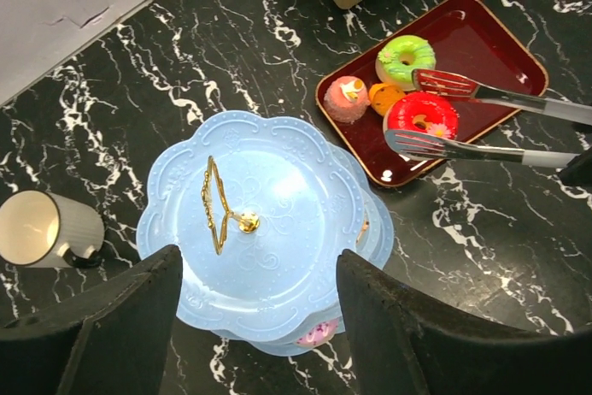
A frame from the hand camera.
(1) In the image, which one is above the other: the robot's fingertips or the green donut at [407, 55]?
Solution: the green donut at [407, 55]
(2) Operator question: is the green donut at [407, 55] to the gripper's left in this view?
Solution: no
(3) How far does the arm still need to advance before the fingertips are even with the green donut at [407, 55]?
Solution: approximately 353 mm
